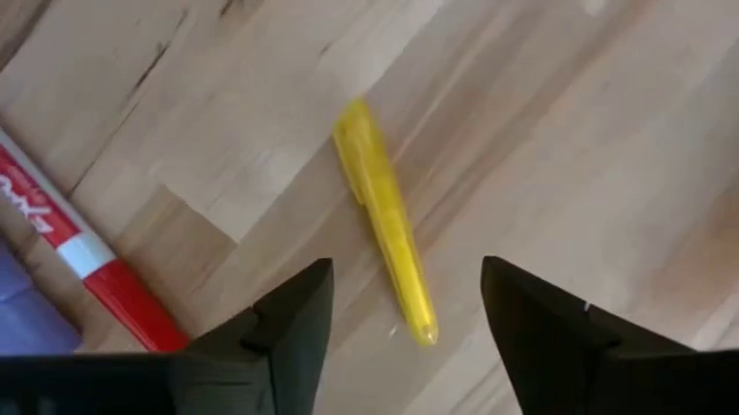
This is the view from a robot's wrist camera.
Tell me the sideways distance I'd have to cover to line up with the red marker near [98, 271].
Around 10cm to the left.
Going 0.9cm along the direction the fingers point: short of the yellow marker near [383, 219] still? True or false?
true
